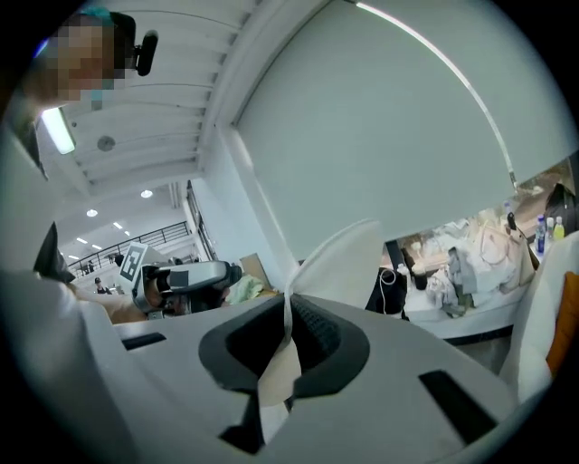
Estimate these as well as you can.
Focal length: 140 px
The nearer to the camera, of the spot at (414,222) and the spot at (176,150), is the spot at (414,222).
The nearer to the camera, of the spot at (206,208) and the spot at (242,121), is the spot at (242,121).
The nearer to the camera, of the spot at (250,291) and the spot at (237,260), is the spot at (250,291).
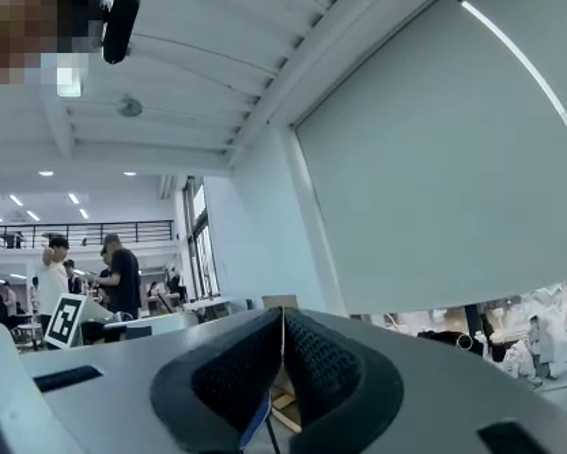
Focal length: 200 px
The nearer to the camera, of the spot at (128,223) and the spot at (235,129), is the spot at (235,129).
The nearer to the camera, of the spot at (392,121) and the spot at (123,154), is the spot at (392,121).
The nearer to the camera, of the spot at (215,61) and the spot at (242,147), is the spot at (215,61).
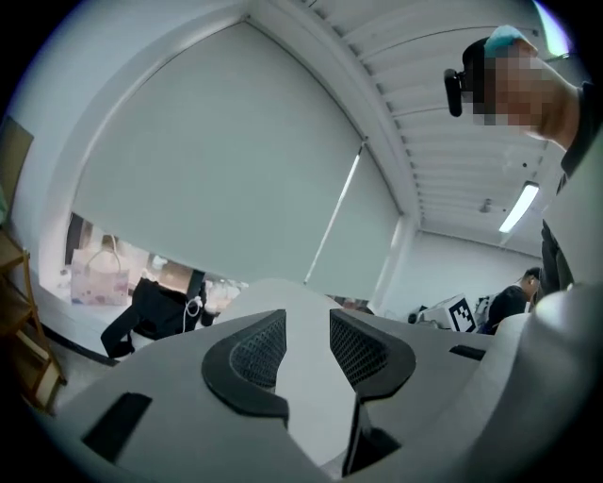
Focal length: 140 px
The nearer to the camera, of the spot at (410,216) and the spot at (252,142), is the spot at (252,142).
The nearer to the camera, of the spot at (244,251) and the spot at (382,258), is the spot at (244,251).
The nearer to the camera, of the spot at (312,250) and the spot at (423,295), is the spot at (312,250).
